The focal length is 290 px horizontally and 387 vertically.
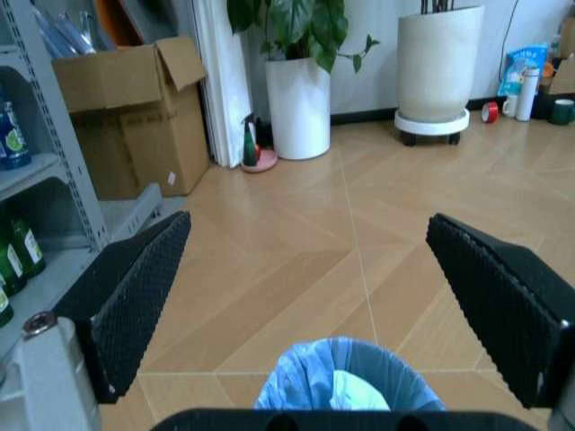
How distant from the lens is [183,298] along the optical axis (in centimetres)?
91.5

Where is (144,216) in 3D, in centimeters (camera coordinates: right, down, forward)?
(-59.2, -0.1, 121.9)

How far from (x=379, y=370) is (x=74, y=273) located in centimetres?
91.0

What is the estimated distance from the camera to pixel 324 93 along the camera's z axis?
5.159ft

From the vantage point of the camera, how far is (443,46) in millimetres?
1383

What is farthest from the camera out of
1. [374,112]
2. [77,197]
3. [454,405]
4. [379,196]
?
[374,112]

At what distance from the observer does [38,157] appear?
854 mm

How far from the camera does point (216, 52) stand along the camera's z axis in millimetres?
1468

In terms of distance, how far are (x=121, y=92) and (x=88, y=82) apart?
140 millimetres

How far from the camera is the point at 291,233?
3.627ft

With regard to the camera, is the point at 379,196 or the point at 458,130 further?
the point at 458,130

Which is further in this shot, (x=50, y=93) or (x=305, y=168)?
(x=305, y=168)

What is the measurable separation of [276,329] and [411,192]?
79.0 centimetres

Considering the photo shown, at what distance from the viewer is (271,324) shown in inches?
31.21

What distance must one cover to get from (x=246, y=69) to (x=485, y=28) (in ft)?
4.912

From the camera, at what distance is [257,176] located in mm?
1549

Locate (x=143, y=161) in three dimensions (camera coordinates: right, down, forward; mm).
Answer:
(-689, -204, 1409)

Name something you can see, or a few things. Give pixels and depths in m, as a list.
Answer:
- crinkly light-blue bag [311, 382]: 0.406 m
